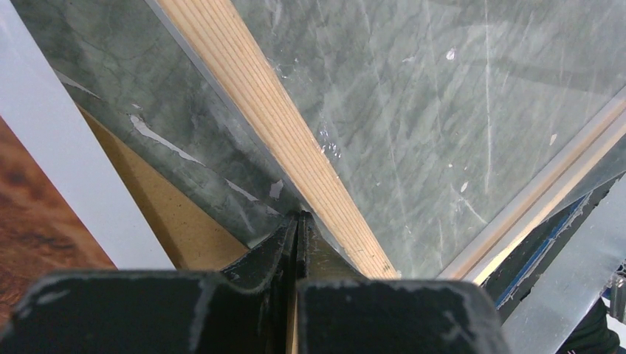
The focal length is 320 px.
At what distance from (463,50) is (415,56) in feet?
0.116

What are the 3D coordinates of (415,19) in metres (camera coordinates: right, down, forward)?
(0.046, -0.072, 0.142)

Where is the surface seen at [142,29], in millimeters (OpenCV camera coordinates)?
(-51, -45, 94)

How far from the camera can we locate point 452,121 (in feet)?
0.601

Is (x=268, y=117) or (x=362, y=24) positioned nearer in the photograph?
(x=268, y=117)

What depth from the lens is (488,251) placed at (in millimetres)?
246

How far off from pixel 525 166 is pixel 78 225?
0.289m

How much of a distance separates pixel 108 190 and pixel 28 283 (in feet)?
0.135

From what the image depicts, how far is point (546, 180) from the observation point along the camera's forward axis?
0.264 meters

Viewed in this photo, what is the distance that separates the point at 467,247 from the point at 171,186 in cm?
22.9

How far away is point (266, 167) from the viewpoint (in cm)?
13.4

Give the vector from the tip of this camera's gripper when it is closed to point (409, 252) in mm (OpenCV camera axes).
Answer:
(72, 32, 66)

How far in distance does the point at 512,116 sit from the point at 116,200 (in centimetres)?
23.3

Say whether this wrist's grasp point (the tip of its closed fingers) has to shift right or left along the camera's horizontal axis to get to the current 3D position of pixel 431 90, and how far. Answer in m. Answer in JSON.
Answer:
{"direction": "right", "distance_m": 0.068}

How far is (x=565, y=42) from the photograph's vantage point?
21.0cm

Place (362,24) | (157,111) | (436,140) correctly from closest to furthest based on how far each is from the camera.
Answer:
(157,111), (362,24), (436,140)

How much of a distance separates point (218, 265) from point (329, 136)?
75 millimetres

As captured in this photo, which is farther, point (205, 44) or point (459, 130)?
point (459, 130)

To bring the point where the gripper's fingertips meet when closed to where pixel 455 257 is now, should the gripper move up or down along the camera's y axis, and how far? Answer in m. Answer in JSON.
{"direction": "down", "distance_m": 0.045}

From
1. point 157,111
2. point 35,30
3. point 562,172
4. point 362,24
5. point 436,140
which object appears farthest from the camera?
point 562,172

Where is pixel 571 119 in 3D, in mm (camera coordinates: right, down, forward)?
(213, -49, 259)

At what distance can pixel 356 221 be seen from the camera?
5.78 inches

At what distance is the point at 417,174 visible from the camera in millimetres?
186

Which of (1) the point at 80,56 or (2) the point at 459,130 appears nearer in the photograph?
(1) the point at 80,56

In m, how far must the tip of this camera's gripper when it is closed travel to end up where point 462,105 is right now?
0.115

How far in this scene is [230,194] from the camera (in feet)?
0.428

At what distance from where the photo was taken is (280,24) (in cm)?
11.3
